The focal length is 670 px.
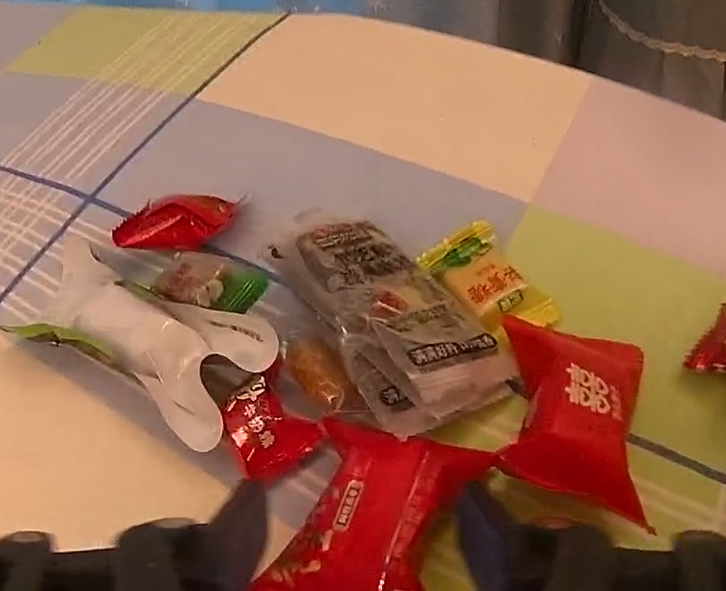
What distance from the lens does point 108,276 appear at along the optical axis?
234mm

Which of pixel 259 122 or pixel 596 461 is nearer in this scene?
pixel 596 461

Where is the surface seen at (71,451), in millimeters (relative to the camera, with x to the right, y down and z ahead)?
(-99, 52, 208)

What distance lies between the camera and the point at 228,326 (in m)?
0.204

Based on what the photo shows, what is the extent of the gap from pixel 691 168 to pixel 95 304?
0.240 meters

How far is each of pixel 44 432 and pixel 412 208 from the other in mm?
160

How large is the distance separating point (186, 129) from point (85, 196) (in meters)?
0.058

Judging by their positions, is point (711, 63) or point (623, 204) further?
point (711, 63)

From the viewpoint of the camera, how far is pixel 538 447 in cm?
16.3

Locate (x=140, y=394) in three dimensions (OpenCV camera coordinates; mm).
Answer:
(-76, 33, 220)

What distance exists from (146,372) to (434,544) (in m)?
0.100

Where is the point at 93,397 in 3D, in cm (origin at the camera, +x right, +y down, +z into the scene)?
(-9.5, 3.5, 22.1)

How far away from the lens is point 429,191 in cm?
26.5

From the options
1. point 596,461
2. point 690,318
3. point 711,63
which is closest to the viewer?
point 596,461

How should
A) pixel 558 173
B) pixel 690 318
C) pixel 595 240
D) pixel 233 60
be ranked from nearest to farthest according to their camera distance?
pixel 690 318, pixel 595 240, pixel 558 173, pixel 233 60

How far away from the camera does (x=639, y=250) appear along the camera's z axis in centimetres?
23.5

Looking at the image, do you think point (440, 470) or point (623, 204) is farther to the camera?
point (623, 204)

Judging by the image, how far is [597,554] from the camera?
8.7 centimetres

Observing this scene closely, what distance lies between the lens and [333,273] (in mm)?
199

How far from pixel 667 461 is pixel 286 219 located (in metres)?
0.166

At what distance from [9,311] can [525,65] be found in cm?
26.2

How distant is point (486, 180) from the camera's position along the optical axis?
265 mm

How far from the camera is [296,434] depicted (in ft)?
0.625
